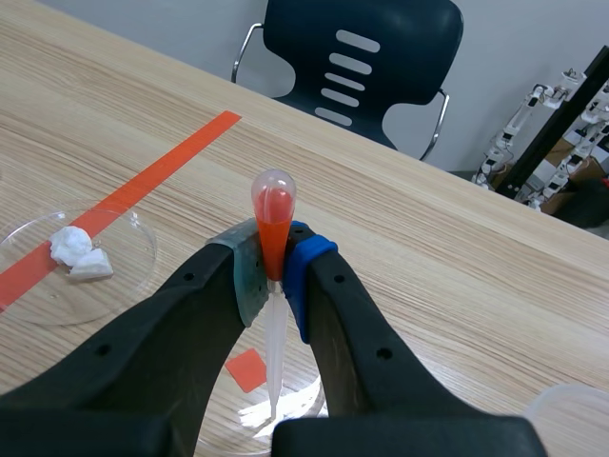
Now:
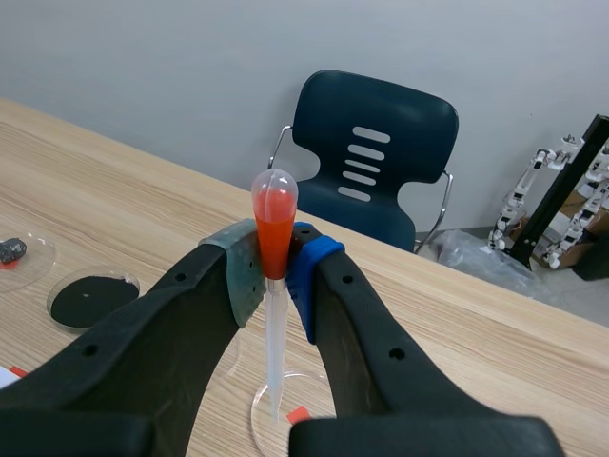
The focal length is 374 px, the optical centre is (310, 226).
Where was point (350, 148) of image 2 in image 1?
[332, 57]
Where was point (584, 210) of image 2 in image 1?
[573, 156]
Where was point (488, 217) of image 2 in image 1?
[472, 161]
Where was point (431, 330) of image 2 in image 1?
[444, 251]
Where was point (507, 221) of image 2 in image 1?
[492, 164]
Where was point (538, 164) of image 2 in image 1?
[533, 100]
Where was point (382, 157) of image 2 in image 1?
[368, 71]
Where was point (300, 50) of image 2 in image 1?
out of view
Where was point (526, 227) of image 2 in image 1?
[511, 171]
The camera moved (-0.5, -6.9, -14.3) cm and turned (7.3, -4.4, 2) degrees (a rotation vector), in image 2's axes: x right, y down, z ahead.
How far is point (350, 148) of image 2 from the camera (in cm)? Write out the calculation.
Match in image 1: (332, 57)
Lens distortion: small
Corrected for the turn = (332, 57) rotated by (-7.3, 4.4, -2) degrees = (354, 110)
Shift in y = 110 − 148 = -38 px
Pixels from centre = 110 − 226 = -116 px
Depth = (focal length × move down − pixels from centre × move ahead) / shift = (374 × (-6.9) − (-116) × (-14.3)) / (-38) = (-2580.6 − 1658.8) / (-38) = -4239.4 / (-38) = 111.6 cm
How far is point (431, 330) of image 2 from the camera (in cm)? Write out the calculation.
Match in image 1: (444, 251)
Lens distortion: small
Corrected for the turn = (444, 251) rotated by (-7.3, 4.4, -2) degrees = (482, 296)
Shift in x = 482 − 431 = 51 px
Pixels from centre = 482 − 310 = 172 px
Depth = (focal length × move right − pixels from centre × move ahead) / shift = (374 × (-0.5) − 172 × (-14.3)) / 51 = (-187 − (-2459.6)) / 51 = 2272.6 / 51 = 44.6 cm
